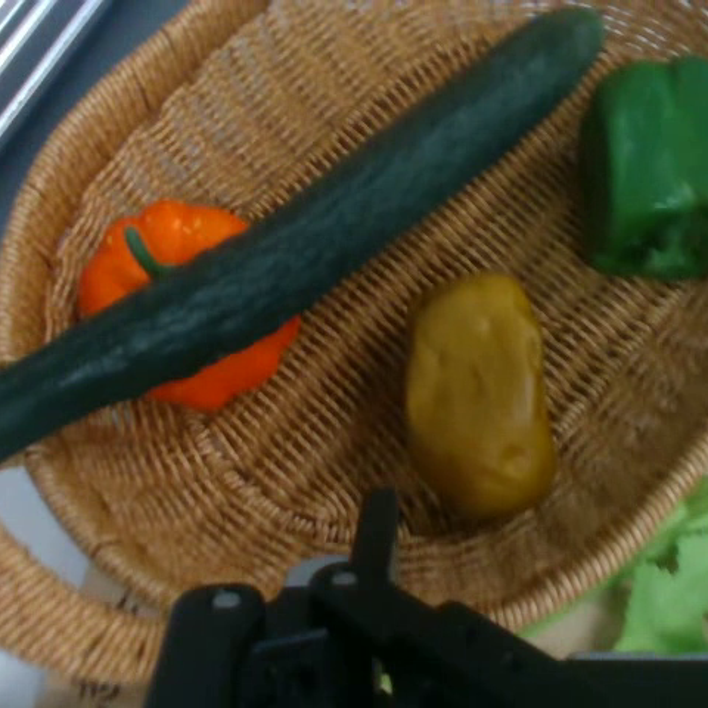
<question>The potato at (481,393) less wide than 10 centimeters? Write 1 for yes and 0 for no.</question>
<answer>1</answer>
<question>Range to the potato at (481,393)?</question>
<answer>31.6 centimeters</answer>
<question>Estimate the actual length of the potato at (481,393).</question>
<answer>9.0 centimeters</answer>
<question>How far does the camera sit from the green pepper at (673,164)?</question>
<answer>33.3 centimeters</answer>
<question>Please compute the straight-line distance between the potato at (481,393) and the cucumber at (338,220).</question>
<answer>8.0 centimeters</answer>
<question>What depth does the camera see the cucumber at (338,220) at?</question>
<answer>31.9 centimeters</answer>
